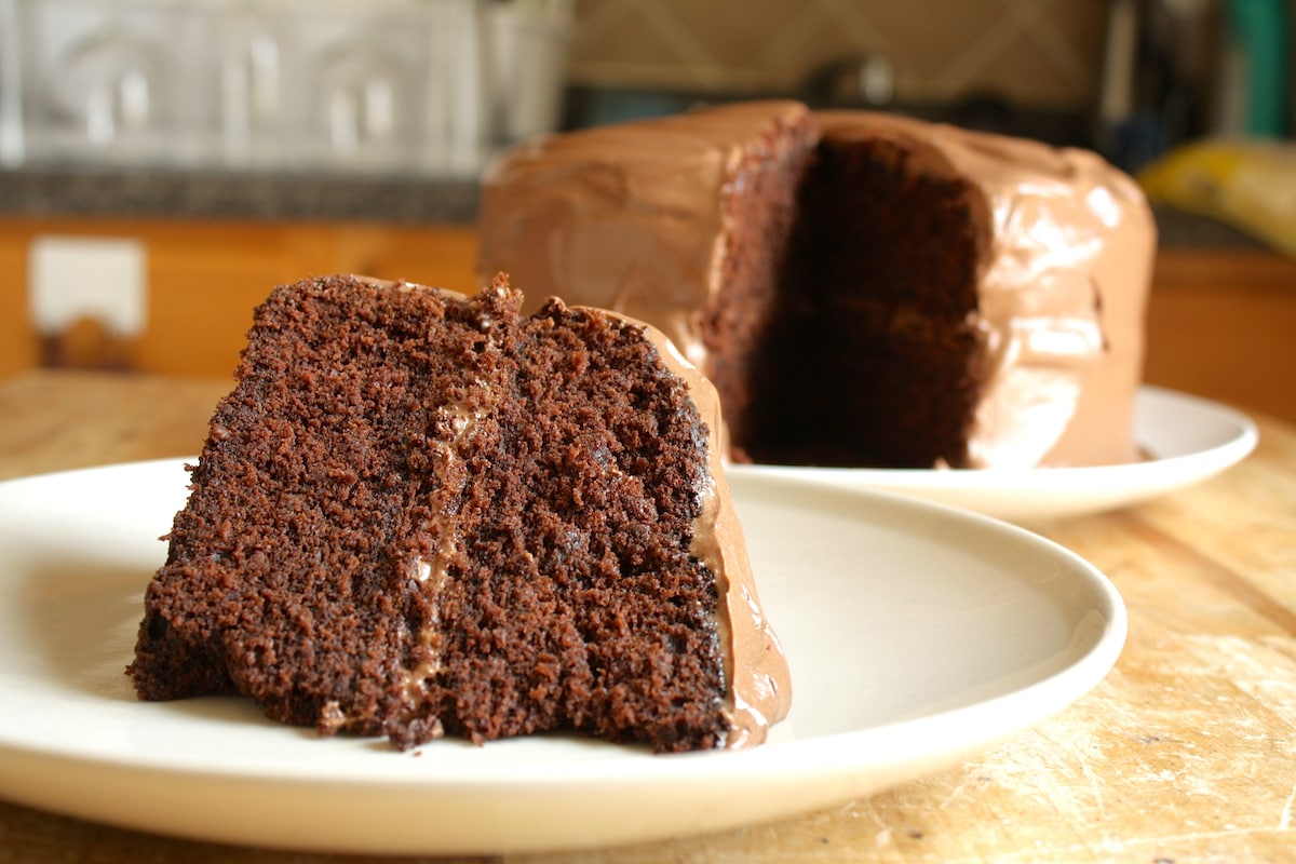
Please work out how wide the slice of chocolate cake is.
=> 8.6cm
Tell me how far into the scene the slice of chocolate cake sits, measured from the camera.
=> 38.6cm
